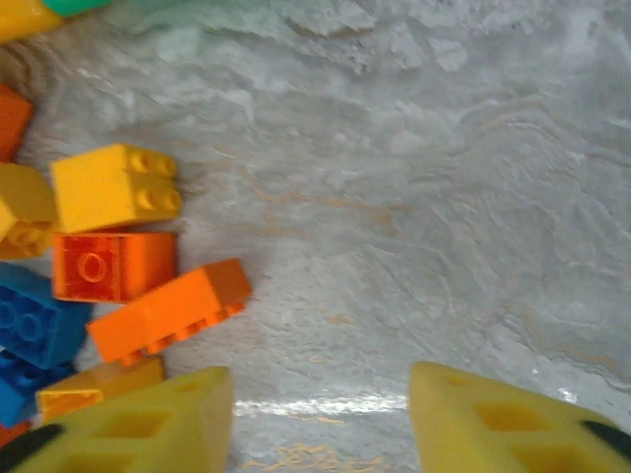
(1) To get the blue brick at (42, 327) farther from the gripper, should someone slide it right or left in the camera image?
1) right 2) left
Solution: 2
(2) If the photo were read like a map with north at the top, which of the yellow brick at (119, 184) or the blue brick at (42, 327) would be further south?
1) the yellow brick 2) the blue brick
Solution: 2
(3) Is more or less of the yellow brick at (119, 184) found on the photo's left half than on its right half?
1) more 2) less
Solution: 1
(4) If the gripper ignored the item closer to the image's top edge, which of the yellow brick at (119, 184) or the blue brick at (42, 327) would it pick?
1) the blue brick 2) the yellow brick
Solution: 1
